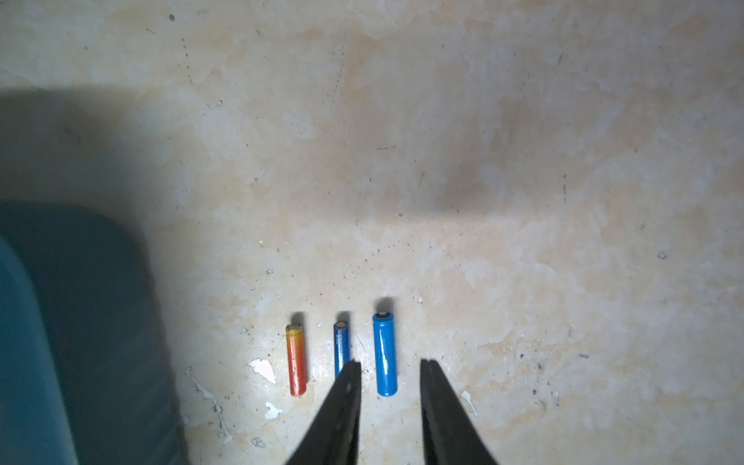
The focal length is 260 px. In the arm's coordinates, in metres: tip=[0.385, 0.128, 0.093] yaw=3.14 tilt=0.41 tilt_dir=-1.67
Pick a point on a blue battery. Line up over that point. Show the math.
Blue battery: pixel (383, 326)
Spot straight below the gripper: (374, 301)
Offset right in the picture ≈ 0.005 m
Offset up in the picture ≈ -0.011 m
Picture right, in the arm's axes = (cos(yaw), sin(yaw)) = (cos(3.14), sin(3.14)) = (-1.000, 0.002)
Picture up, in the arm's axes = (-sin(yaw), cos(yaw)) = (-0.002, -1.000)
Move = offset right · picture right + offset up · picture up = 0.005 · (-1.000, 0.002) + (-0.011) · (-0.002, -1.000) = (-0.005, 0.011) m
New position = tip + move = (0.385, 0.128) + (-0.005, 0.011) = (0.380, 0.139) m
Length of the move = √((-0.005)² + 0.011²) = 0.012 m
Lined up before the move (within 0.02 m)? 0.012 < 0.02, so yes
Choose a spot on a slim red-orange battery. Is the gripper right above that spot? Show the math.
Slim red-orange battery: pixel (295, 344)
Spot straight below the gripper: (374, 301)
Offset right in the picture ≈ -0.051 m
Offset up in the picture ≈ -0.022 m
Picture right, in the arm's axes = (cos(yaw), sin(yaw)) = (cos(3.14), sin(3.14)) = (-1.000, 0.002)
Picture up, in the arm's axes = (-sin(yaw), cos(yaw)) = (-0.002, -1.000)
Move = offset right · picture right + offset up · picture up = -0.051 · (-1.000, 0.002) + (-0.022) · (-0.002, -1.000) = (0.051, 0.022) m
New position = tip + move = (0.385, 0.128) + (0.051, 0.022) = (0.436, 0.150) m
Length of the move = √(0.051² + 0.022²) = 0.056 m
Lined up (within 0.02 m)? 0.056 ≥ 0.02, so no
